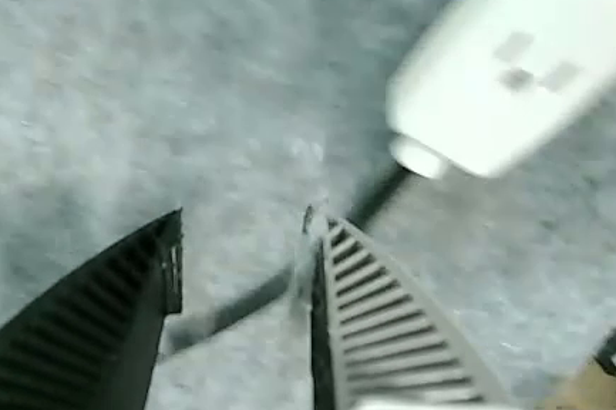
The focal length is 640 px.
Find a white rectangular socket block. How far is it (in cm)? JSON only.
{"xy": [551, 24], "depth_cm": 12.6}
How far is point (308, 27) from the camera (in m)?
0.145
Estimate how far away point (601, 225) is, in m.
0.171
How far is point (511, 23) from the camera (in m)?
0.129
